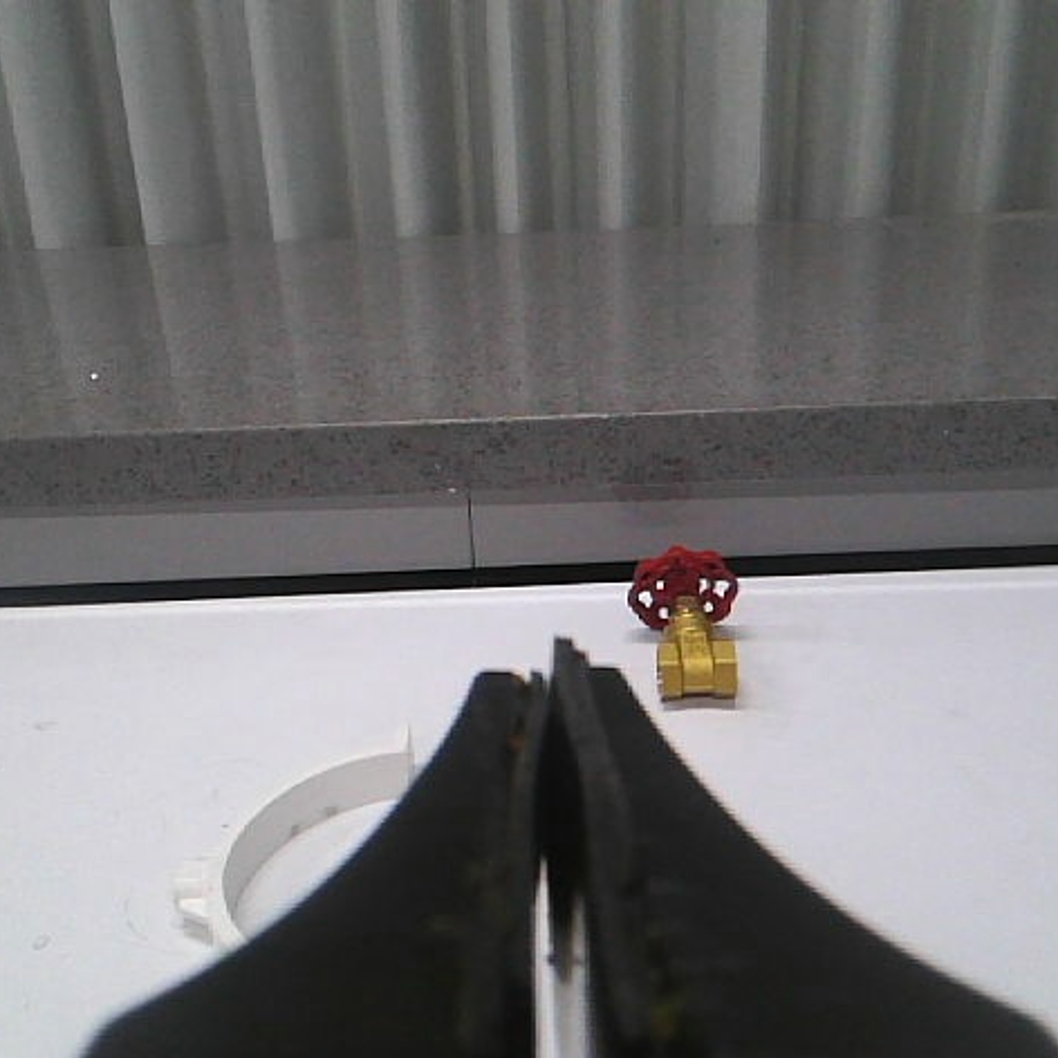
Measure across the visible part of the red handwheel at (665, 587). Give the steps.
Real size ≈ 5.1 cm
Opposite edges: (627, 592), (736, 579)
Size in the image = sqrt((736 - 627)^2 + (592 - 579)^2) = 110 px
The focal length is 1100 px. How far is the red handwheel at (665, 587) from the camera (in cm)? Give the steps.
Depth = focal length * real size / size in the image = 1100 * 5.1 / 110 = 51.0 cm
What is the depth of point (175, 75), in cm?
105.1
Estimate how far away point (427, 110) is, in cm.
100.5
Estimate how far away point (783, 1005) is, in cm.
6.2
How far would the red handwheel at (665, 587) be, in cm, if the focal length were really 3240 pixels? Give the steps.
Depth = focal length * real size / size in the image = 3240 * 5.1 / 110 = 150.2 cm
